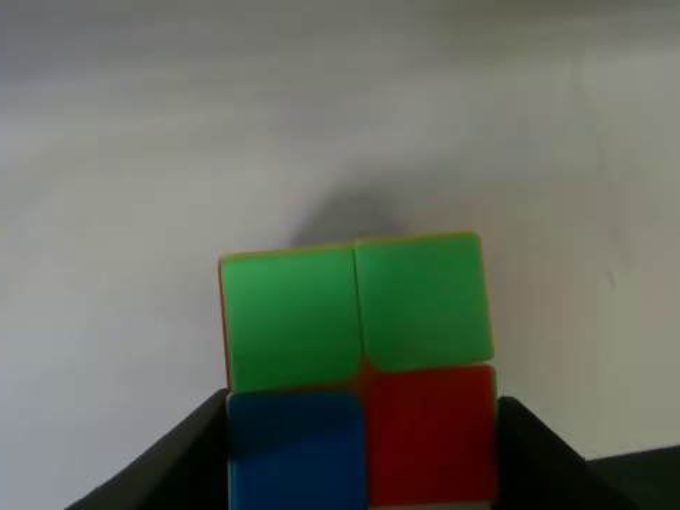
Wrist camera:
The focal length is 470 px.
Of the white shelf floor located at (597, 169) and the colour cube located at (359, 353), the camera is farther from the white shelf floor.
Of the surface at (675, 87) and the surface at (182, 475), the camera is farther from the surface at (675, 87).
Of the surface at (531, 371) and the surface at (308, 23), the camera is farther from the surface at (308, 23).
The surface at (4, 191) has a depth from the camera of 15.8cm.
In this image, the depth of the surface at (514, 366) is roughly 14.2cm.
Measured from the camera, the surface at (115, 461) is 13.7cm away.
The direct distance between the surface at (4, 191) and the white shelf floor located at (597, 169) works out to 19.9cm.
